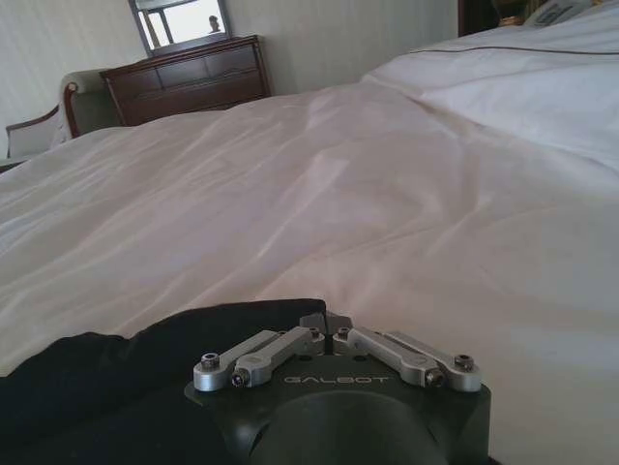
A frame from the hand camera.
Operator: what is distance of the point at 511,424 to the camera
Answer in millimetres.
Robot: 167 mm
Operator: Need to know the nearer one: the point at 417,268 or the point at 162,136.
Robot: the point at 417,268
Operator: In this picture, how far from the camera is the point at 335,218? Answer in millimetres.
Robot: 380 mm
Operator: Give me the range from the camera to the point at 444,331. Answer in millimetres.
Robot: 214 mm
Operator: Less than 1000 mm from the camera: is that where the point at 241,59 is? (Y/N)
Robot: N
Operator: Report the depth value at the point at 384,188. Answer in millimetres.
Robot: 414 mm
